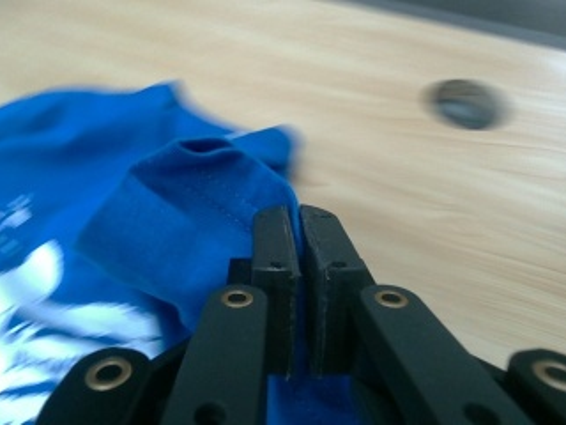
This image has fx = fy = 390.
Prompt: In three-dimensional space, how far apart are point (379, 147) and point (331, 259) (cm)? A rough figure will do.
Response: 16

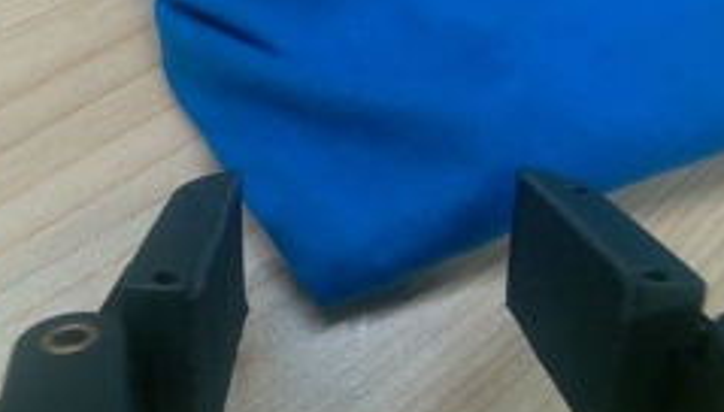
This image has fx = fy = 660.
Prompt: In three-dimensional space, how far apart are point (40, 210) and point (140, 237) (cm)? A rough figure will do.
Response: 2

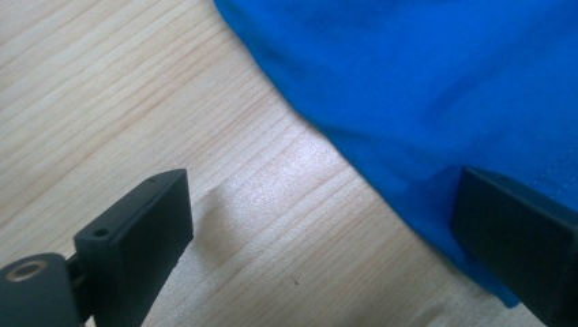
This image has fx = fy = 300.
Prompt: In three-dimensional space, how far apart are point (62, 157) and point (394, 157) (cm)? A rough figure will do.
Response: 13

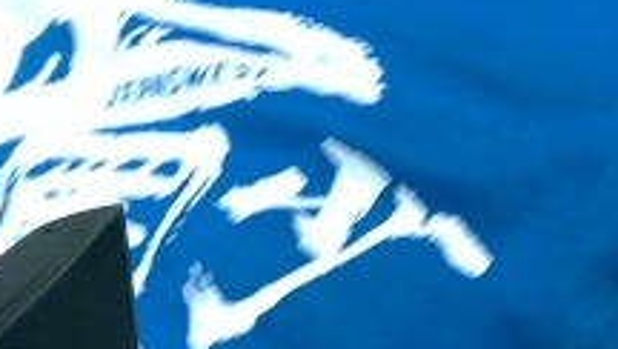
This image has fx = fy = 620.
Prompt: In three-dimensional space, how far apart are point (596, 253) and point (195, 318) (cm)? A rough figure will do.
Response: 10

